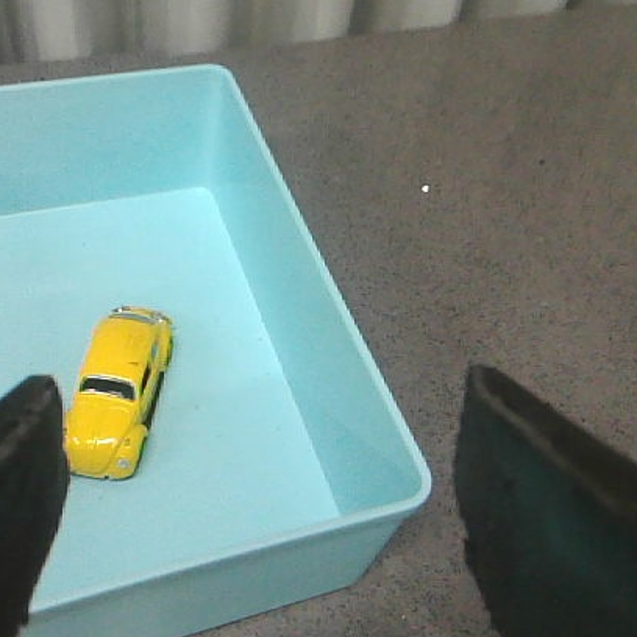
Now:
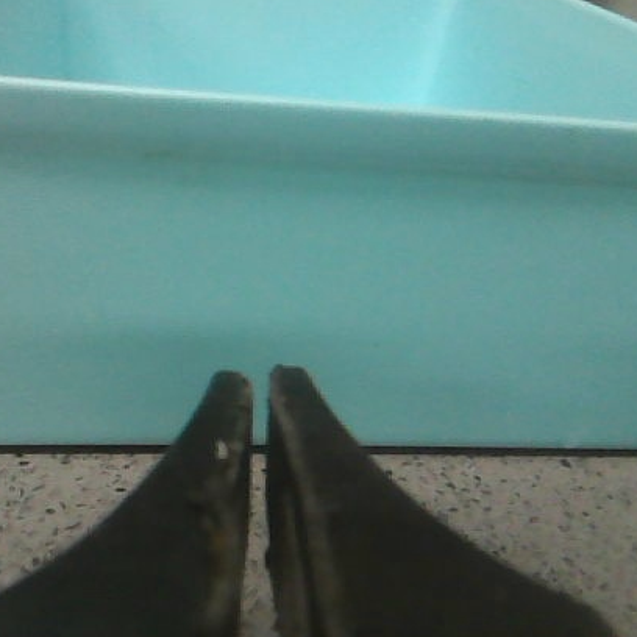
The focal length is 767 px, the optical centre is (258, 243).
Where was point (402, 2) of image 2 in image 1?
[178, 107]
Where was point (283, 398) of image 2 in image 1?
on the gripper
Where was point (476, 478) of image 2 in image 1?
out of view
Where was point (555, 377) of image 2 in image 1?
[253, 605]
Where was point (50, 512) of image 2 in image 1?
out of view
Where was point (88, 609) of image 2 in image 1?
on the gripper
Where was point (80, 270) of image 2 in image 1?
out of view
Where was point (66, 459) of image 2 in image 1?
out of view
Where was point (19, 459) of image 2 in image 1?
out of view
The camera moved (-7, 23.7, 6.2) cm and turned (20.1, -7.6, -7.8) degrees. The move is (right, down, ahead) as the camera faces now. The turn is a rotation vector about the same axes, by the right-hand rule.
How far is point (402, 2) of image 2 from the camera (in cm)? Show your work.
Match in image 1: (178, 107)
Lens distortion: small
Without the rotation = (178, 107) rotated by (-20.1, 7.6, 7.8) degrees = (281, 376)
Disparity in y = 376 - 2 = 374 px
Pixels from centre = 376 - 243 = 133 px
Depth = (focal length · move down - pixels from centre · move ahead) / disparity = (767 · 23.7 - 133 · 6.2) / 374 = (18177.9 - 824.6) / 374 = 17353.3 / 374 = 46.4 cm
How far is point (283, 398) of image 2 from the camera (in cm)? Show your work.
Match in image 1: it moves with the camera, so can't triangulate
Depth ≈ 10.0 cm
